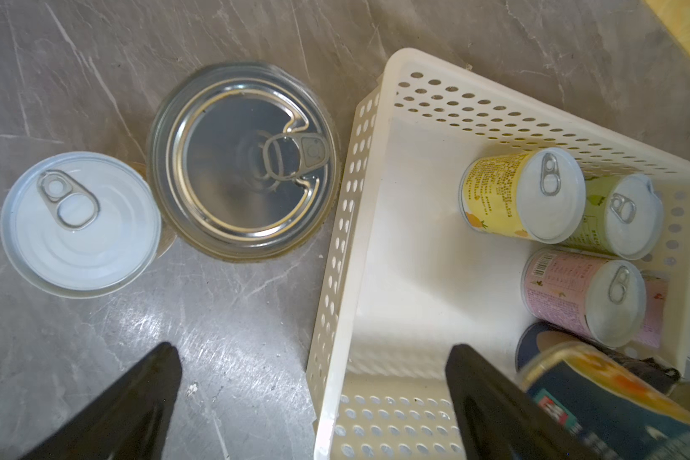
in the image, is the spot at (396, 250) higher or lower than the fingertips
higher
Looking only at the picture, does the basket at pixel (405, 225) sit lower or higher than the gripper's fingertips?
higher
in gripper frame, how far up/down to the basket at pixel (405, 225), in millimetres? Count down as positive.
56
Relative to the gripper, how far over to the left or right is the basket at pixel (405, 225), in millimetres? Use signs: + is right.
93
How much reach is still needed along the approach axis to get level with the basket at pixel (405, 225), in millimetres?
170
